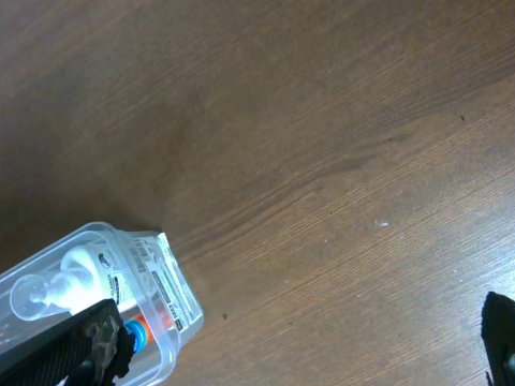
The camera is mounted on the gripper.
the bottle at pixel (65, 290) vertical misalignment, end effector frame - down 97 mm
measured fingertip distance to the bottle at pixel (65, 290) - 225 mm
